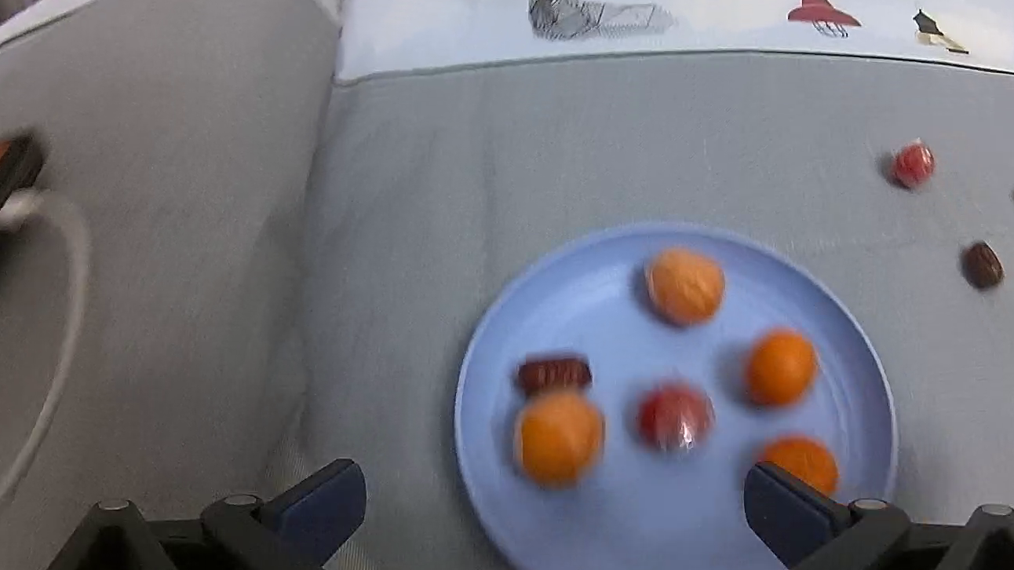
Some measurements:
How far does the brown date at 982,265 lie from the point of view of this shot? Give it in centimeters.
about 29.0 centimeters
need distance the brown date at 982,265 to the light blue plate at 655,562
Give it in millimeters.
about 267 millimeters
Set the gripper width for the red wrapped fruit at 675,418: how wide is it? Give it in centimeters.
about 3.4 centimeters
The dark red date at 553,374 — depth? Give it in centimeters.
about 25.2 centimeters
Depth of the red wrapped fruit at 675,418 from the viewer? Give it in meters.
about 0.237 meters
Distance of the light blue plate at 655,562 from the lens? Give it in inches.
about 8.7 inches
